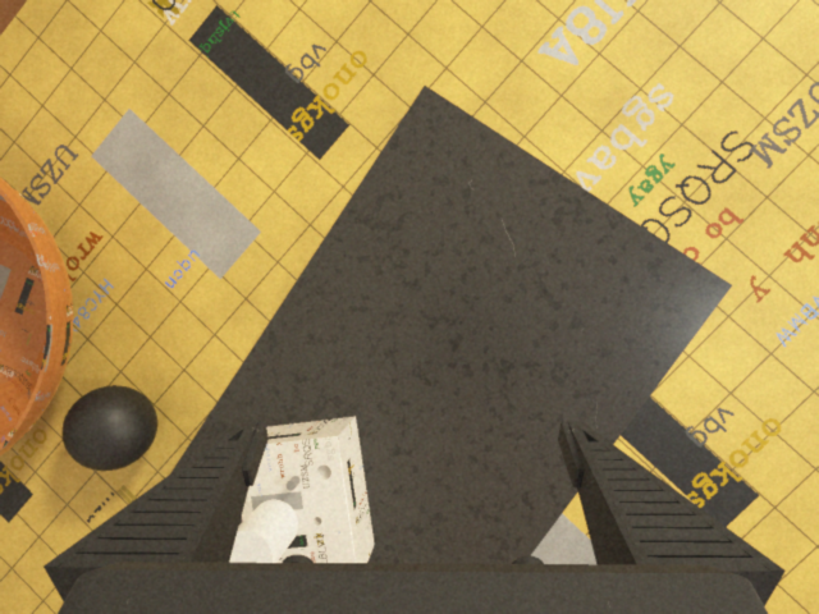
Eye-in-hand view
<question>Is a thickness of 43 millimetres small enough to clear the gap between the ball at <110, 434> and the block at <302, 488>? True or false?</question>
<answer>True</answer>
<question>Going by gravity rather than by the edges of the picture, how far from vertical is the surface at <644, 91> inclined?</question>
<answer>Roughly 90°</answer>
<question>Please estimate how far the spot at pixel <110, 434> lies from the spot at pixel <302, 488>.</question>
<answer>Roughly 128 millimetres</answer>
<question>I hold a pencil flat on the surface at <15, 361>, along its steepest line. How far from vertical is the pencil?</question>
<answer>Roughly 90°</answer>
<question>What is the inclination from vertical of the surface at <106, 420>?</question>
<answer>Roughly 52°</answer>
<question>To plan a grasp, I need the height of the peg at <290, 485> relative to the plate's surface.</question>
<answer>Roughly 9 millimetres</answer>
